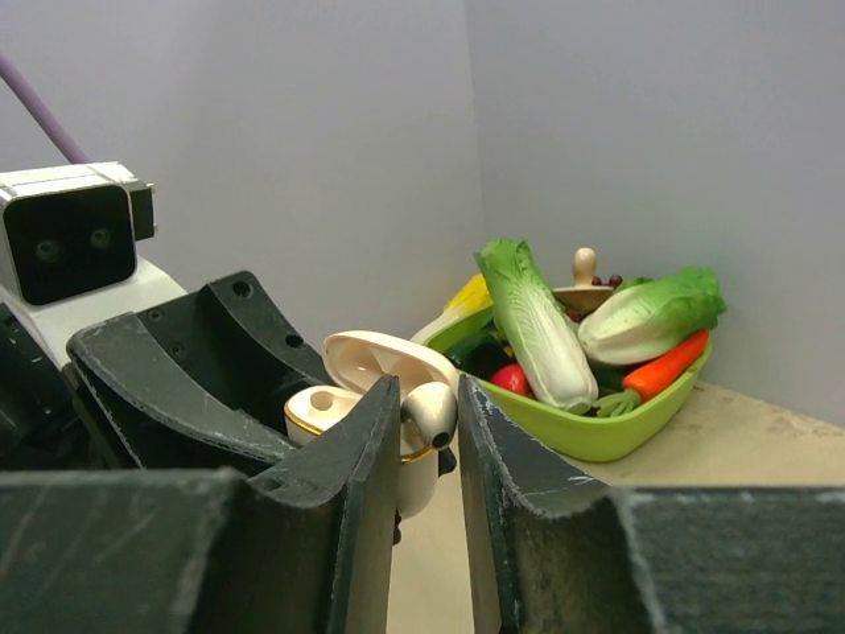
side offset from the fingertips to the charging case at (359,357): 0.9 in left.
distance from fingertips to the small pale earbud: 0.4 in.
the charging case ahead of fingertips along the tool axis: 0.8 in.
